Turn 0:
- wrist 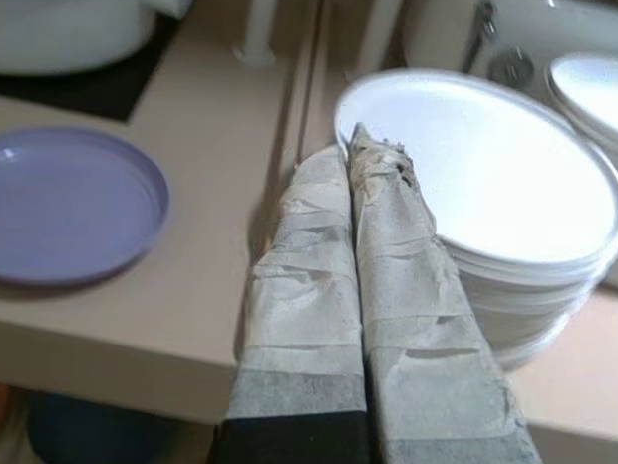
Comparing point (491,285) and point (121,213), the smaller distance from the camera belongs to point (491,285).
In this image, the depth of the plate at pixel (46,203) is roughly 55 centimetres.
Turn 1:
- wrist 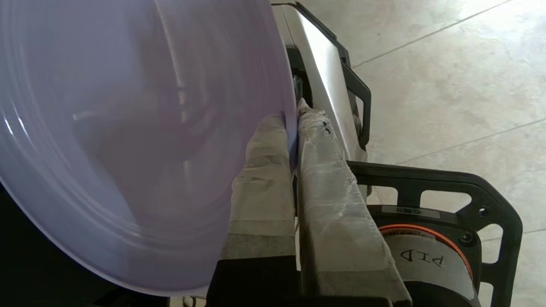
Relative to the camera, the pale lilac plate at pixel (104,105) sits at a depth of 19 centimetres.
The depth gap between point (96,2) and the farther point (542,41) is 69 centimetres.
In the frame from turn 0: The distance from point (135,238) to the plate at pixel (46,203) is 9 centimetres.
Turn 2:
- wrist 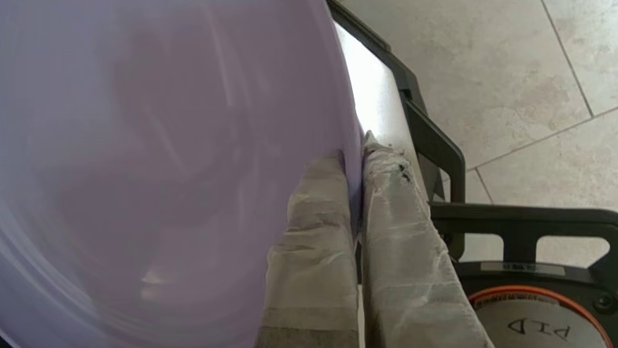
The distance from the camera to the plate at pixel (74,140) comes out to 20 centimetres.
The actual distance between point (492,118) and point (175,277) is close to 67 centimetres.
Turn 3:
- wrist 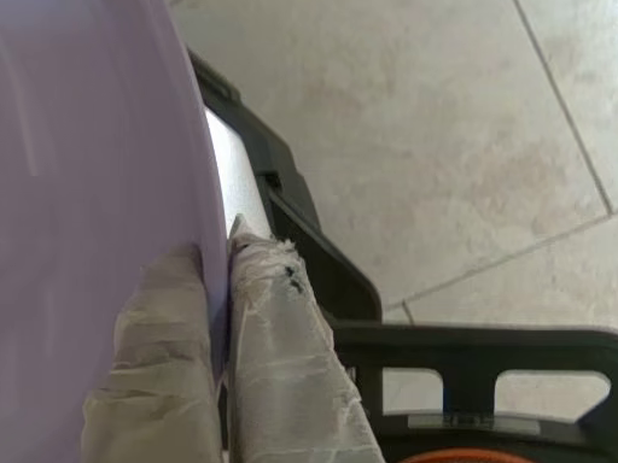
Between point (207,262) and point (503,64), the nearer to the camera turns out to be point (207,262).
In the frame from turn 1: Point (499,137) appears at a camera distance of 98 centimetres.
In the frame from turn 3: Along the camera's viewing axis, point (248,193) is 48 centimetres out.
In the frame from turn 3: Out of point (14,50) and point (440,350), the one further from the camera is point (440,350).
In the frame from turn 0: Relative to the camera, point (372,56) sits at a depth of 80 centimetres.
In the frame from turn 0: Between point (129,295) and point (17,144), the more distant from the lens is point (17,144).
